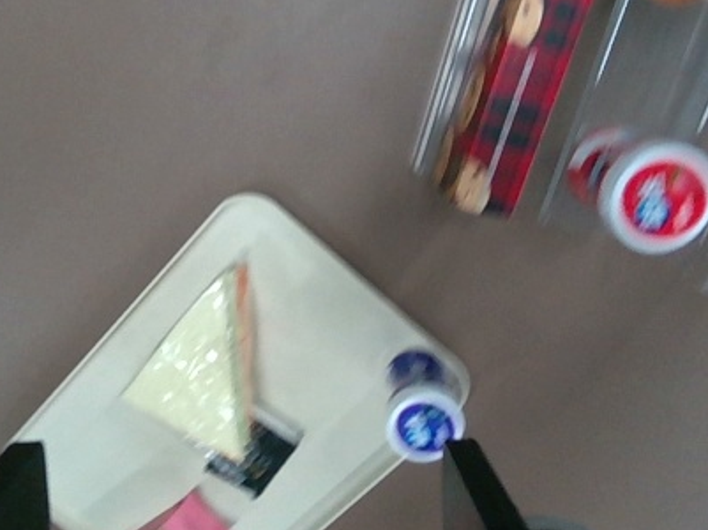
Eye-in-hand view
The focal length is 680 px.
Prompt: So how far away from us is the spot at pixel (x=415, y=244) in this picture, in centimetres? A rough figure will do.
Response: 55 cm.

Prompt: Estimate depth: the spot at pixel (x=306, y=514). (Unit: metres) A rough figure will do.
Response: 0.64 m.

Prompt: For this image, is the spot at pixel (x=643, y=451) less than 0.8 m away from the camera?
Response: Yes.

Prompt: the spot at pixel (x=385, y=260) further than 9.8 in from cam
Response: Yes.

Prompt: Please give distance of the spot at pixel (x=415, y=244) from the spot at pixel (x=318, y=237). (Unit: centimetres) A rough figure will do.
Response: 8 cm.

